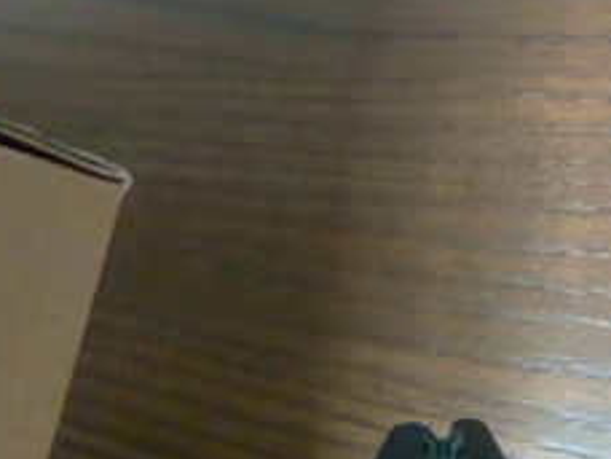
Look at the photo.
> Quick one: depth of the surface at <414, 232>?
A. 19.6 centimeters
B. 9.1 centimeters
A.
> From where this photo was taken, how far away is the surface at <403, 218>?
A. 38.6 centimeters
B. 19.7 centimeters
B.
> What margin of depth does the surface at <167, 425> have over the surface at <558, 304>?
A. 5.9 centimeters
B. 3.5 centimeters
A.
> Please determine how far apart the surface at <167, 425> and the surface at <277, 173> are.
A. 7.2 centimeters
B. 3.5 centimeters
A.
